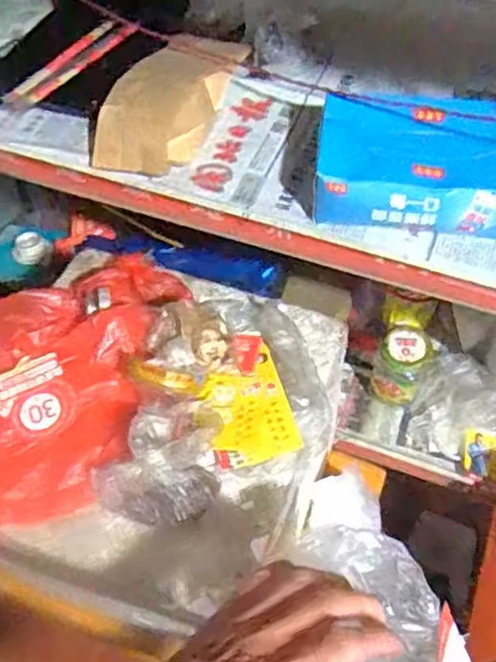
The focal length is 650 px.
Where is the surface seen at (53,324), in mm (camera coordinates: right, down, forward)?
(-172, -6, 587)

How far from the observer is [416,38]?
74.1 centimetres

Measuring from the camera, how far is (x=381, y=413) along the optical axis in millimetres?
860

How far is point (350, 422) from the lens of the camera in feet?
2.818

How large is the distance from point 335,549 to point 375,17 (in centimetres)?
61.3

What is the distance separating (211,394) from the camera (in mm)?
547

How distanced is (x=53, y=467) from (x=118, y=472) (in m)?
0.065

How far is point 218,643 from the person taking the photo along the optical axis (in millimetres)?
333

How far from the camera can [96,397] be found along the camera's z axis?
21.85 inches

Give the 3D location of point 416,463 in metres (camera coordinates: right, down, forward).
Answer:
(0.214, 0.169, 0.808)

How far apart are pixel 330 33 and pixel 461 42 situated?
6.15 inches

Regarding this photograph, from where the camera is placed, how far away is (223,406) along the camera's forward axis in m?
0.538

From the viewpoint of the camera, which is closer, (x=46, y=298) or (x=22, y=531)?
(x=22, y=531)

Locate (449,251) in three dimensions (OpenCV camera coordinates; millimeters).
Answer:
(178, -70, 563)

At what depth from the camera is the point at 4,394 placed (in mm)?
549

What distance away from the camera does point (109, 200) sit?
0.636m

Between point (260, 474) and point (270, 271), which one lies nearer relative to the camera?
point (260, 474)

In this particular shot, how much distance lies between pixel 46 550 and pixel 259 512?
0.543ft

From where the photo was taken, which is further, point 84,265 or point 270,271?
point 270,271

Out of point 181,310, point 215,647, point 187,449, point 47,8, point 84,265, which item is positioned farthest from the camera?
point 47,8

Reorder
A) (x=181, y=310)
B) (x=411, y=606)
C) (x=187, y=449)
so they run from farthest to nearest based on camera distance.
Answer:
(x=181, y=310)
(x=187, y=449)
(x=411, y=606)

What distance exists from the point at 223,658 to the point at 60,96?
580 mm

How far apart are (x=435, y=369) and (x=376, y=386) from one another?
96 millimetres
